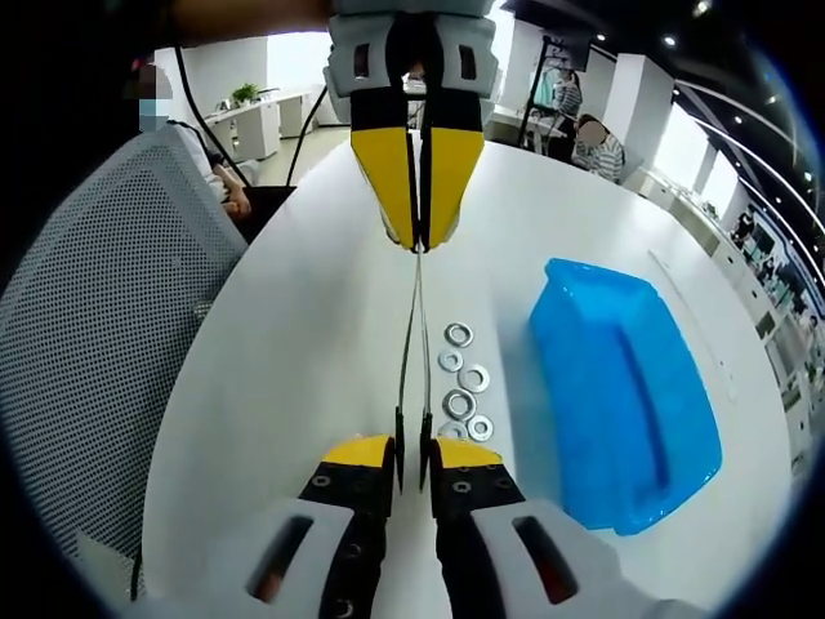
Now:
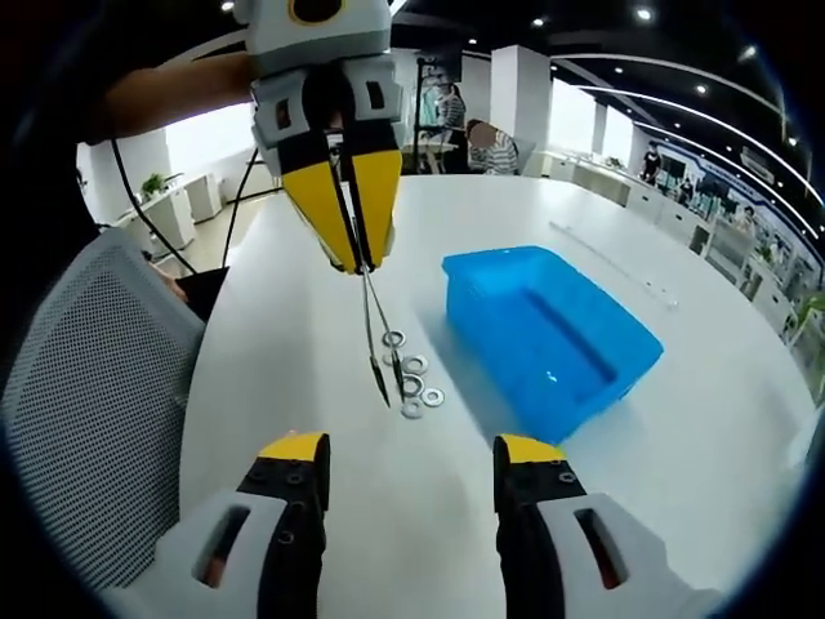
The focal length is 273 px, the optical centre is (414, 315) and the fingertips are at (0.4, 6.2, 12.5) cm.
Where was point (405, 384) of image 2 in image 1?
[453, 401]
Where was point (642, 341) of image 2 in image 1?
[708, 440]
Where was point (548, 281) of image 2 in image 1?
[643, 326]
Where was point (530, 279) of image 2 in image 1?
[626, 315]
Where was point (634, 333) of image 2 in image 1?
[704, 427]
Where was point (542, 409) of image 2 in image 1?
[592, 493]
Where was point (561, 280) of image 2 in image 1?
[656, 330]
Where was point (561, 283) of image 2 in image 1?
[655, 333]
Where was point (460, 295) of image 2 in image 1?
[552, 308]
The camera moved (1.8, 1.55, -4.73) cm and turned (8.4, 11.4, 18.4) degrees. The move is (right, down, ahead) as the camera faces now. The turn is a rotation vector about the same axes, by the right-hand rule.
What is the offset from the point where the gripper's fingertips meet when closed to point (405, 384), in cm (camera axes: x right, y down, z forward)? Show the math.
Match in image 1: (453, 401)
Lens distortion: small
Without the rotation = (453, 401) rotated by (-8.4, -11.4, -18.4) degrees = (432, 436)
Shift in y = 436 − 384 = 52 px
Pixels from centre = 436 − 315 = 121 px
Depth = (focal length × move down − pixels from centre × move ahead) / shift = (273 × 1.55 − 121 × (-4.73)) / 52 = (423.15 − (-572.33)) / 52 = 995.48 / 52 = 19.1 cm
Right of the camera ≈ -0.7 cm
Down from the camera ≈ 5.0 cm
Offset = (right, down, depth) − fingertips = (-0.7, 5.0, 19.1) − (0.4, 6.2, 12.5) = (-1.1, -1.2, 6.6) cm
Would the fingertips close on that exact spot? no
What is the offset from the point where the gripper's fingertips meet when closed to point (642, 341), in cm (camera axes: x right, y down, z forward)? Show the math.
Match in image 1: (708, 440)
Lens distortion: too large to triangulate
Depth by eye ≈ 15.9 cm
Right of the camera ≈ 18.0 cm
Down from the camera ≈ 2.0 cm
Offset = (right, down, depth) − fingertips = (18.0, 2.0, 15.9) − (0.4, 6.2, 12.5) = (17.6, -4.2, 3.4) cm
Would the fingertips close on that exact spot? no
